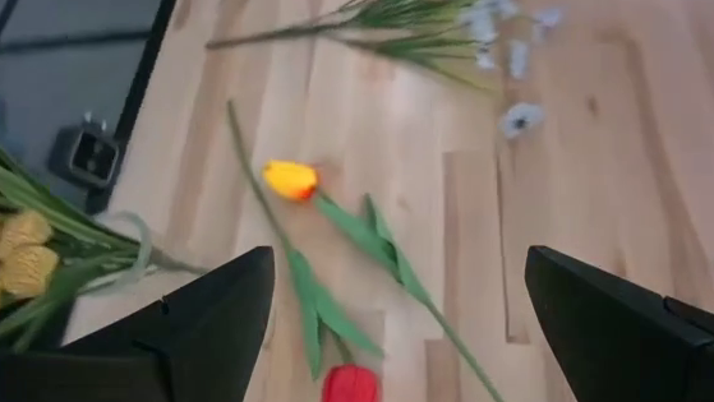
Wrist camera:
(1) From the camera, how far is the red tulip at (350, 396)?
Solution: 232 millimetres from the camera.
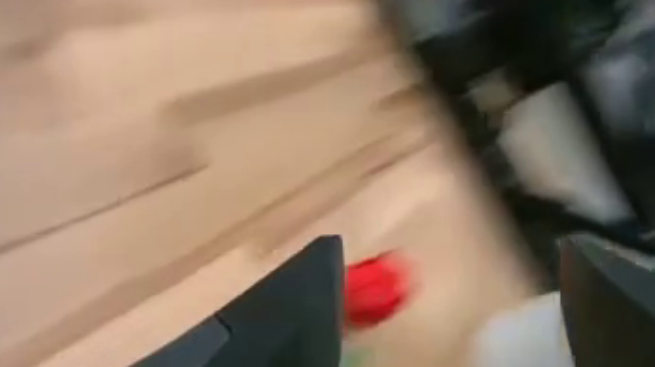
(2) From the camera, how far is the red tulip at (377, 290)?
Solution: 375 millimetres from the camera.
